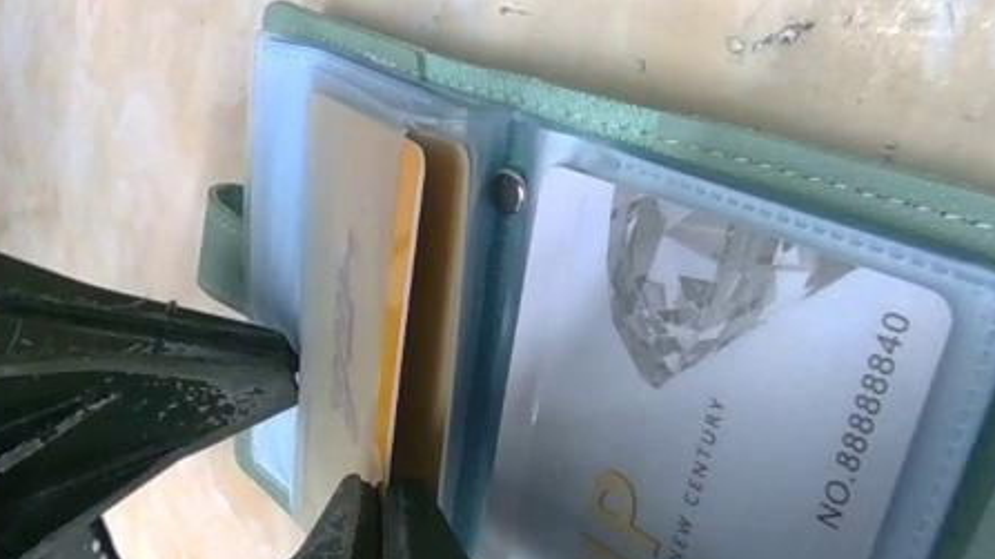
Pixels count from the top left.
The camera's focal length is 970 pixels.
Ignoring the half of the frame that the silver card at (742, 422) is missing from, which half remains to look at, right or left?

right

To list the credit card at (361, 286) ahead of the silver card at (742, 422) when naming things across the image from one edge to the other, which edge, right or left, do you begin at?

left

